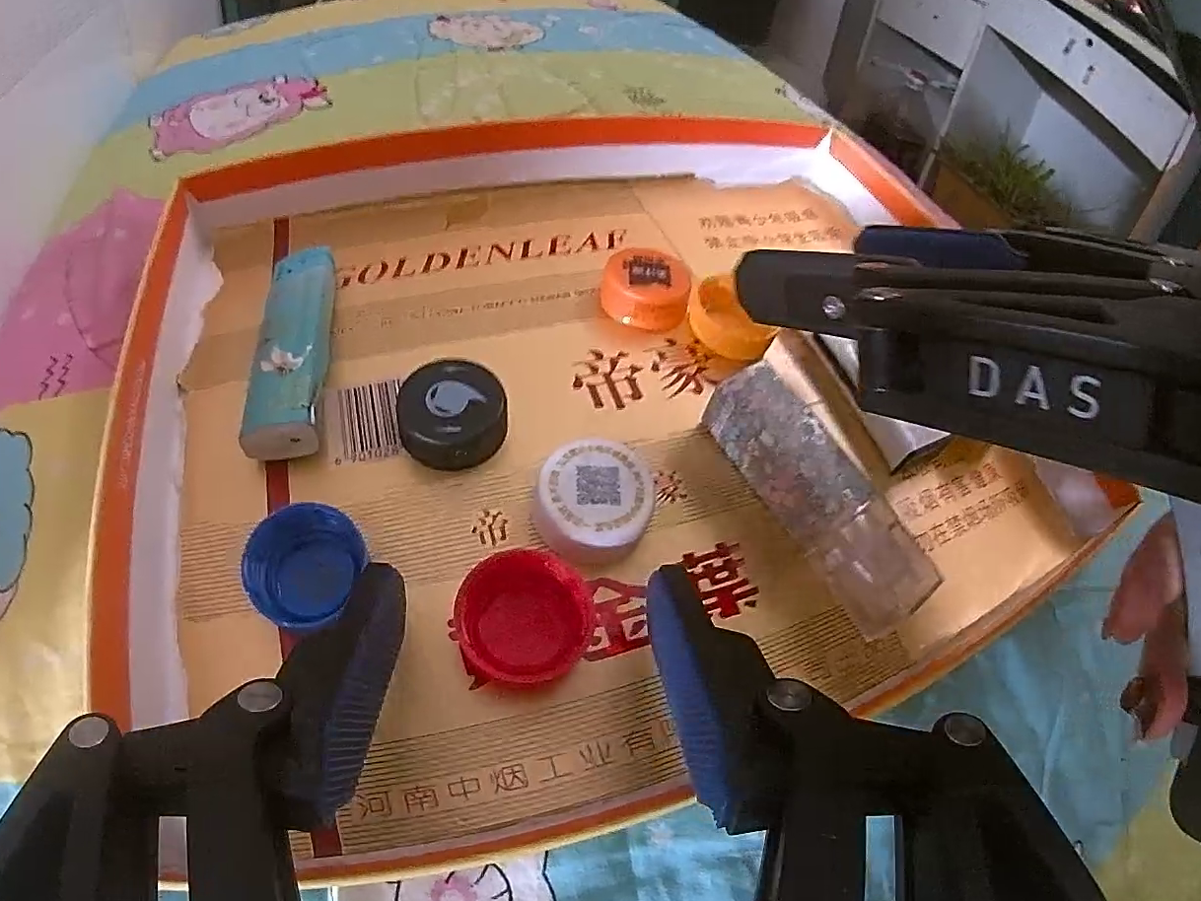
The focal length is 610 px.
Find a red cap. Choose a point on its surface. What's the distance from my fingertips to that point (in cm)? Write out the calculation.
Where the fingertips would meet: pixel (529, 578), depth: about 13.1 cm
Red cap: pixel (525, 618), depth: about 13.3 cm
Ahead = object depth - fingertip depth = 13.3 - 13.1 = 0.2 cm
Right of the fingertips: about -0.1 cm
Down from the fingertips: about 1.0 cm
Distance = sqrt(ahead^2 + right^2 + down^2) = sqrt(0.2^2 + (-0.1)^2 + 1.0^2) = 1.0 cm
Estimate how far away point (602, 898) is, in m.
0.099
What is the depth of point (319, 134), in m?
0.282
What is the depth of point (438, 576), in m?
0.142
